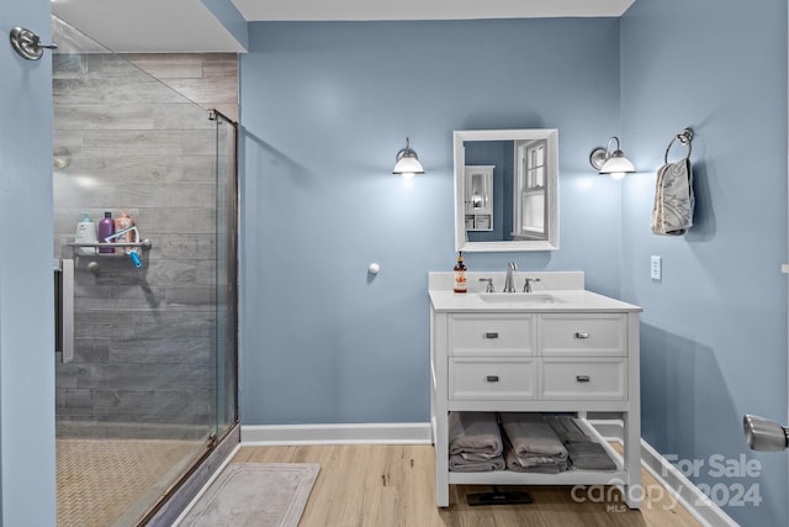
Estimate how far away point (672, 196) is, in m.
2.209
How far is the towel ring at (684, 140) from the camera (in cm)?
223.6
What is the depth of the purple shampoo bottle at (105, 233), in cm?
176.3
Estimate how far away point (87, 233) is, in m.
1.642
